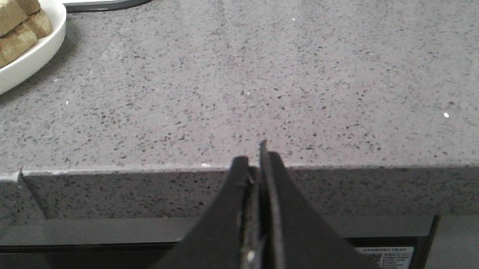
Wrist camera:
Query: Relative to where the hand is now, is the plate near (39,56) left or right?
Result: left
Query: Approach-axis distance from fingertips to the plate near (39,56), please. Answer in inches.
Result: 6.3 in
